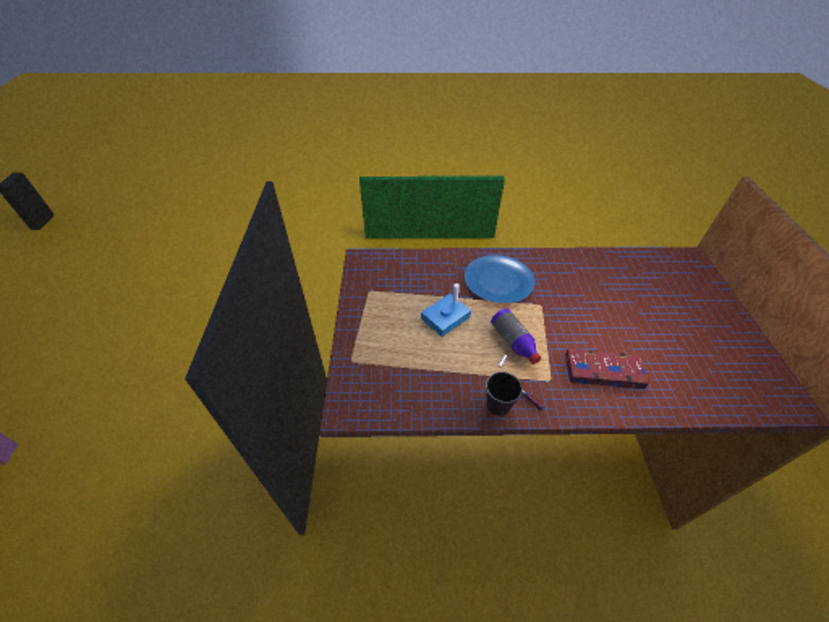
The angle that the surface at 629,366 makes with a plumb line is 90 degrees.
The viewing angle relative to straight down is 42 degrees.
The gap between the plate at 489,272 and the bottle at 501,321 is 5.6cm.
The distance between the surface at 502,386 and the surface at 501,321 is 19.4cm.
